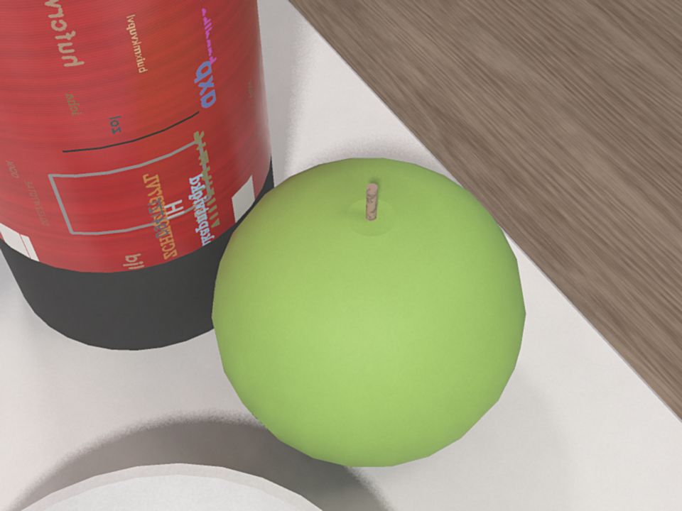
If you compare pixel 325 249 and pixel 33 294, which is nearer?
pixel 325 249

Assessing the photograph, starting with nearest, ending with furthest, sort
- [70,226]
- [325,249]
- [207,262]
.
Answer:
1. [325,249]
2. [70,226]
3. [207,262]

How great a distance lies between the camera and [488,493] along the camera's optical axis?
0.24 meters

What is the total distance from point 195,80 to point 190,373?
99mm

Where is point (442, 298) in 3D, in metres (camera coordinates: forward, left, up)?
(0.200, -0.023, -0.010)

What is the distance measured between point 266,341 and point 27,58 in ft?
0.26

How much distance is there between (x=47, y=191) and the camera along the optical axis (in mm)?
216

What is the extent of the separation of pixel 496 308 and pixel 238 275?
6.2 centimetres

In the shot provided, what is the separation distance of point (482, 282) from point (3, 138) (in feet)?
0.38

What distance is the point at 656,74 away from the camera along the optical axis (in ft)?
5.79

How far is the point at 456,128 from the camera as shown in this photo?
5.492 ft

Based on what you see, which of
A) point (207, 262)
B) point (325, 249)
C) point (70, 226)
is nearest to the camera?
point (325, 249)

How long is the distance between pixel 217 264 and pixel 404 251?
75 millimetres

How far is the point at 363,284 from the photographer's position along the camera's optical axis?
0.648 feet

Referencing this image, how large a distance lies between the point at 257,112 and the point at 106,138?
0.05 metres

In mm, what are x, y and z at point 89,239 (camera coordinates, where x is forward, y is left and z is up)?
(230, 65, 4)

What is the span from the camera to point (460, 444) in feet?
0.83

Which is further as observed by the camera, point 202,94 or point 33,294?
point 33,294

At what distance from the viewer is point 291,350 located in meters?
0.20

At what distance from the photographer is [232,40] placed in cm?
21.1

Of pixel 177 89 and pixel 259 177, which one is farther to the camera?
pixel 259 177

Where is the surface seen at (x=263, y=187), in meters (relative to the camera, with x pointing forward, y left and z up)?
(0.263, 0.023, 0.020)

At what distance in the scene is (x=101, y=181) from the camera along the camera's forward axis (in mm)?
214
